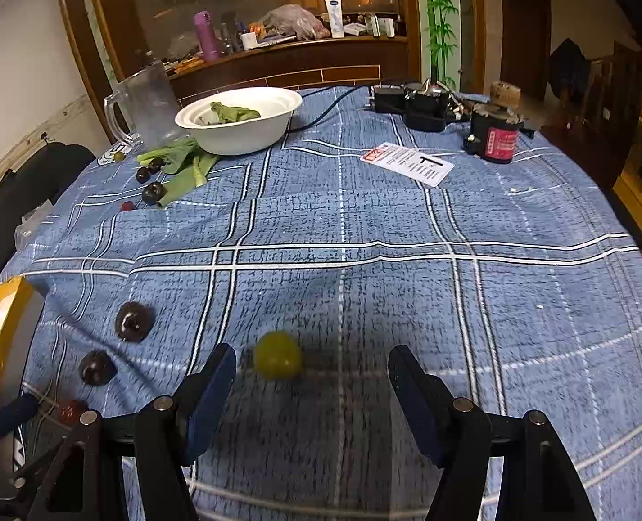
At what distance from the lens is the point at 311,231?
0.646 feet

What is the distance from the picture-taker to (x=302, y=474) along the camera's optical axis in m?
0.097

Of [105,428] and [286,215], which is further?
[286,215]

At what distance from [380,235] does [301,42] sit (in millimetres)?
902

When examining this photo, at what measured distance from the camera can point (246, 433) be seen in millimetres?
111

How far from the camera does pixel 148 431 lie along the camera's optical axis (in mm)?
53

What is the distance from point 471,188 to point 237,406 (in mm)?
244

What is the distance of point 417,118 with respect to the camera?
0.291m

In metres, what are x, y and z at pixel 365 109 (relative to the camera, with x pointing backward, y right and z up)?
(-0.354, 0.065, 0.219)

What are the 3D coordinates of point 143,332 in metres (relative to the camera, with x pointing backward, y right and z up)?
(-0.150, -0.116, -0.046)

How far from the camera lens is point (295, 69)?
0.790 meters

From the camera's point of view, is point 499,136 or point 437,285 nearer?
point 437,285

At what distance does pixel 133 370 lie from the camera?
13.6 cm

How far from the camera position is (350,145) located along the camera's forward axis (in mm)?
282

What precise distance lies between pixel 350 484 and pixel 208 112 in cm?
39.3

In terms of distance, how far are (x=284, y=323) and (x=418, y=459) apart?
0.100 m

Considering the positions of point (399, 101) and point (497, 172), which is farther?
point (399, 101)

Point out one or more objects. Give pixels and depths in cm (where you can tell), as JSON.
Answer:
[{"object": "card", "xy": [408, 163], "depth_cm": 25.0}, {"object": "red-labelled can", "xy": [492, 141], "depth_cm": 23.3}, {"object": "green grape", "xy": [277, 361], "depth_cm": 11.9}, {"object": "date", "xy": [73, 409]}]
